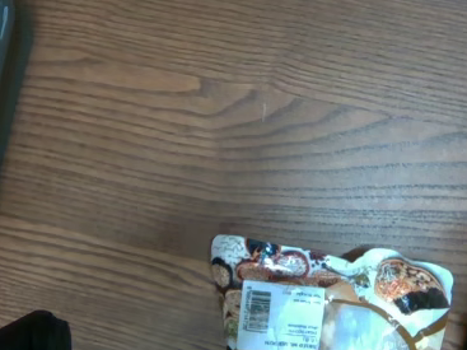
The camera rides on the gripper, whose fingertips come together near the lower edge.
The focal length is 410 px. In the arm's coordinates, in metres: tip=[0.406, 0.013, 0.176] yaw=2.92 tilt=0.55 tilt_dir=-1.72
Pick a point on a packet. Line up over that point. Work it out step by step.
Packet: at (334, 321)
Going straight down, the gripper lands at: (270, 268)
Offset right in the image ≈ 0.039 m
Offset up in the image ≈ -0.030 m
Image right, in the arm's axes = (cos(yaw), sin(yaw)) = (cos(2.92), sin(2.92)) = (-0.976, 0.220)
Image up, in the arm's axes = (-sin(yaw), cos(yaw)) = (-0.220, -0.976)
Move = offset right · image right + offset up · image up = 0.039 · (-0.976, 0.220) + (-0.030) · (-0.220, -0.976) = (-0.031, 0.038) m
Target = tip + move = (0.406, 0.013) + (-0.031, 0.038) = (0.375, 0.051) m
Length of the move = √((-0.031)² + 0.038²) = 0.049 m
Lined up to begin with (within 0.02 m)? 0.049 ≥ 0.02, so no
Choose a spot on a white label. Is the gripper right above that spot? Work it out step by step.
White label: at (280, 308)
Going straight down, the gripper lands at: (270, 268)
Offset right in the image ≈ 0.006 m
Offset up in the image ≈ -0.022 m
Image right, in the arm's axes = (cos(yaw), sin(yaw)) = (cos(2.92), sin(2.92)) = (-0.976, 0.220)
Image up, in the arm's axes = (-sin(yaw), cos(yaw)) = (-0.220, -0.976)
Move = offset right · image right + offset up · image up = 0.006 · (-0.976, 0.220) + (-0.022) · (-0.220, -0.976) = (-0.001, 0.023) m
Target = tip + move = (0.406, 0.013) + (-0.001, 0.023) = (0.405, 0.036) m
Length of the move = √((-0.001)² + 0.023²) = 0.023 m
Lined up (within 0.02 m)? 0.023 ≥ 0.02, so no
